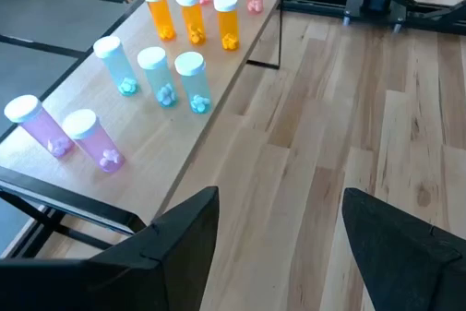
Q: Which direction, left or right as seen by the camera, moves the pink bottle seen at <24, 111> horizontally farther from the orange bottle seen at <166, 31>?
A: left
Q: Reading the image line by line, starting at the top like a page of text, which of the pink bottle seen at <24, 111> or the orange bottle seen at <166, 31> comes later?
A: the pink bottle
Q: Scanning the picture left to right like English text, which would you reach first, the orange bottle seen at <166, 31> or the pink bottle seen at <24, 111>?
A: the pink bottle
